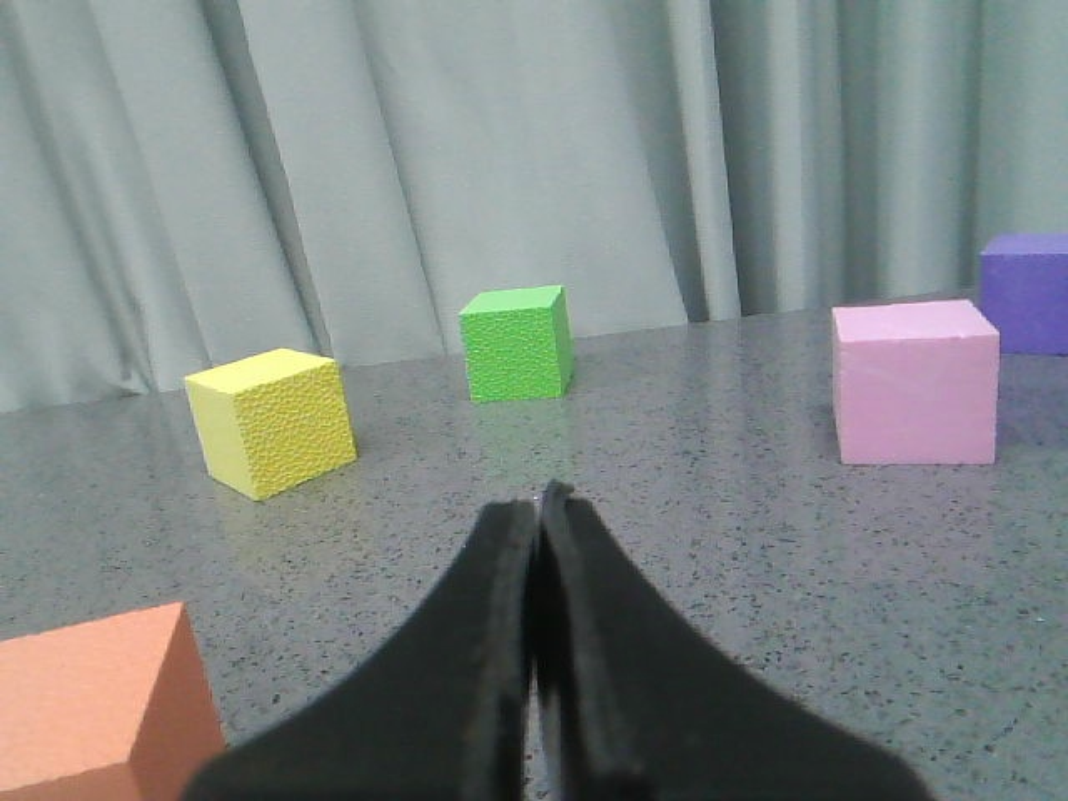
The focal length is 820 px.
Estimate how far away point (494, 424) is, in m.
0.487
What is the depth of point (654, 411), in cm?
47.3
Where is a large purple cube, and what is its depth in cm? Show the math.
Location: (1025, 266)
Edges: (1023, 234), (1023, 352)
Size in pixels = 352 − 234 = 118 px
Physical size ≈ 7.3 cm
Distance from the camera = focal length × physical size / size in pixels = 820 × 7.3 / 118 = 50.7 cm
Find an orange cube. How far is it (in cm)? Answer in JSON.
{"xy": [109, 718], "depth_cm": 17.4}
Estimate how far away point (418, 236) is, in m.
0.640
